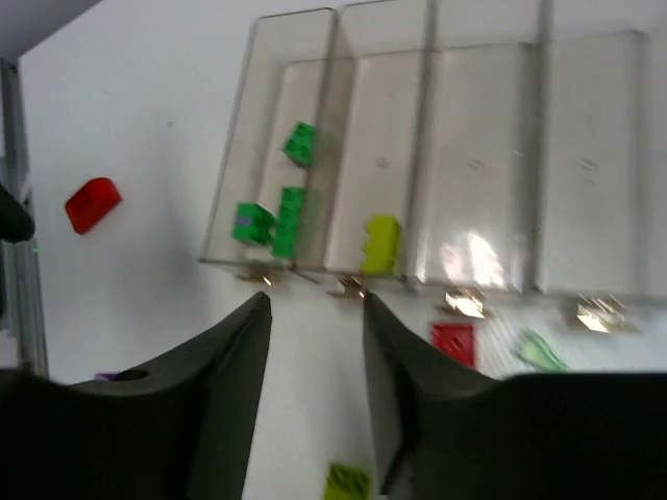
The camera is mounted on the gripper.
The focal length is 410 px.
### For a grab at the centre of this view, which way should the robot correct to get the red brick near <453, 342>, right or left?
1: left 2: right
2

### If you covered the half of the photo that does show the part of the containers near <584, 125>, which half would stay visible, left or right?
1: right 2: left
2

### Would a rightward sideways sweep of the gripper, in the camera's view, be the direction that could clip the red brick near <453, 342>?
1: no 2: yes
2

